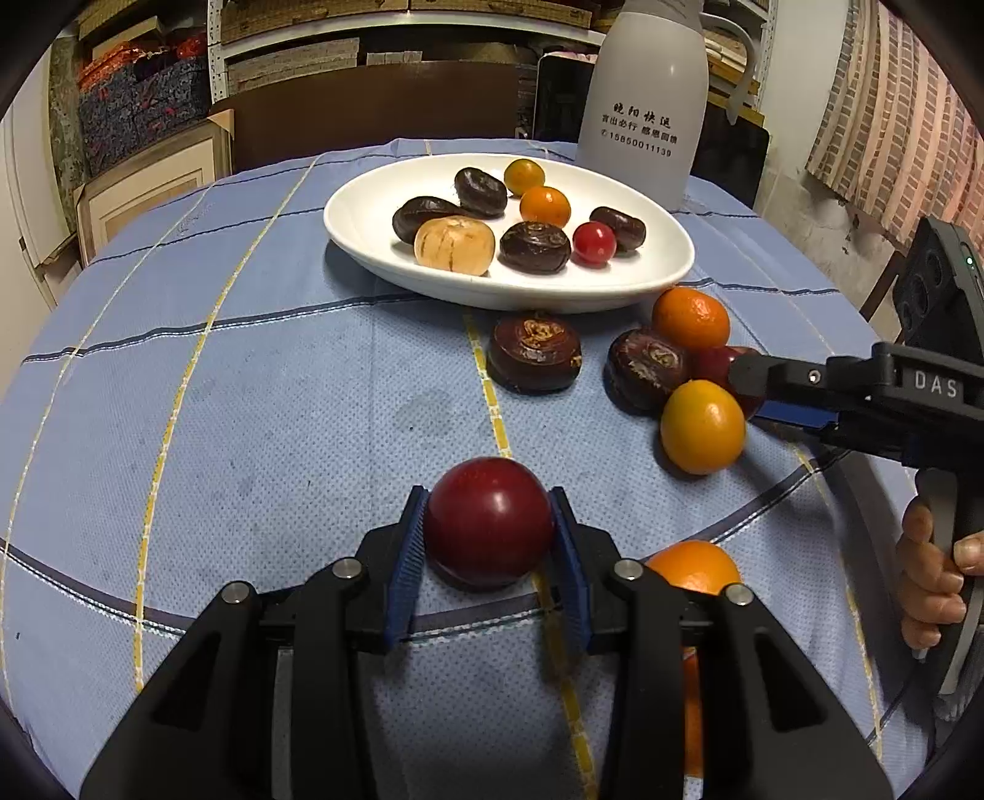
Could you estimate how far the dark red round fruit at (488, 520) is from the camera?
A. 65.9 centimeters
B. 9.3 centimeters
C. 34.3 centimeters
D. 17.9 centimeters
B. 9.3 centimeters
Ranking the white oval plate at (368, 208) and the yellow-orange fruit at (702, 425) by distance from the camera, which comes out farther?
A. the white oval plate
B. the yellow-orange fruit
A. the white oval plate
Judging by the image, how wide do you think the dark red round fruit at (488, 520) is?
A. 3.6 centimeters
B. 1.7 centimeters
A. 3.6 centimeters
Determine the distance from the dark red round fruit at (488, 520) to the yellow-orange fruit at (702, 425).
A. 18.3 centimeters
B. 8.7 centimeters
B. 8.7 centimeters
